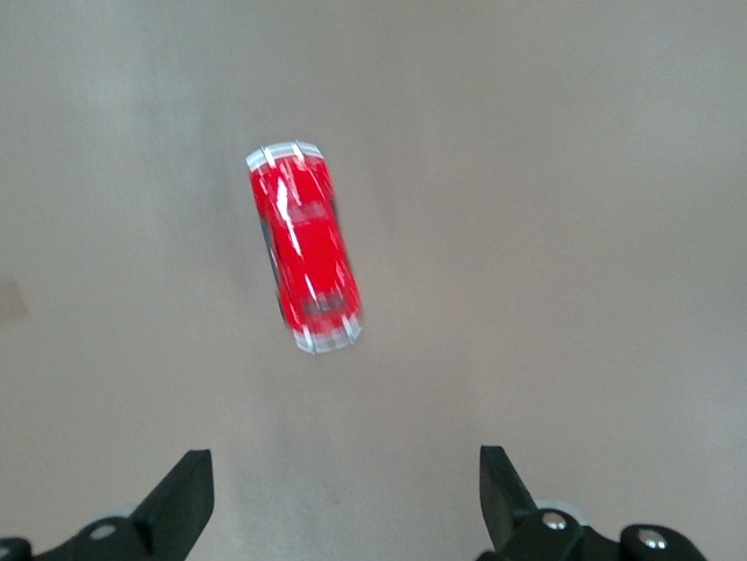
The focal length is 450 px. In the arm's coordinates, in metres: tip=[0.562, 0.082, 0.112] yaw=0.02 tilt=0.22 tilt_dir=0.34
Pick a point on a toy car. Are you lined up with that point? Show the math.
Toy car: at (312, 285)
Where the gripper would land: (322, 384)
Offset right in the image ≈ -0.008 m
Offset up in the image ≈ 0.062 m
Image right, in the arm's axes = (cos(yaw), sin(yaw)) = (cos(0.02), sin(0.02)) = (1.000, 0.020)
Image up, in the arm's axes = (-sin(yaw), cos(yaw)) = (-0.020, 1.000)
Move = offset right × image right + offset up × image up = -0.008 × (1.000, 0.020) + 0.062 × (-0.020, 1.000) = (-0.009, 0.062) m
New position = tip + move = (0.562, 0.082) + (-0.009, 0.062) = (0.553, 0.144) m
Length of the move = √((-0.009)² + 0.062²) = 0.063 m
Lined up (within 0.02 m)? 0.063 ≥ 0.02, so no
